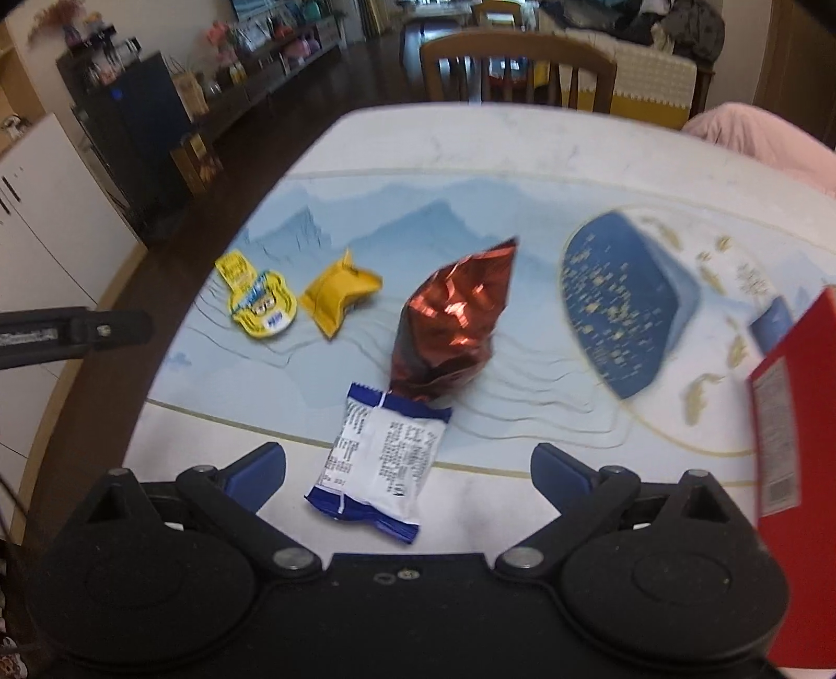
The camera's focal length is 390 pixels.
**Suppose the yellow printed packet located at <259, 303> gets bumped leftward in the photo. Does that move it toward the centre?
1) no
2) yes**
1)

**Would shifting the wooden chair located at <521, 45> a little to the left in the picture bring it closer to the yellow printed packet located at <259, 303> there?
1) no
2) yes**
2)

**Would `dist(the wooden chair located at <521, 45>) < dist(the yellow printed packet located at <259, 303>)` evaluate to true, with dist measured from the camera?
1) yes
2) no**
2)

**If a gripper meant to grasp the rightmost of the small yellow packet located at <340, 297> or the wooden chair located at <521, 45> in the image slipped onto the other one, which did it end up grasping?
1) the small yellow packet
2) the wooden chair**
1)

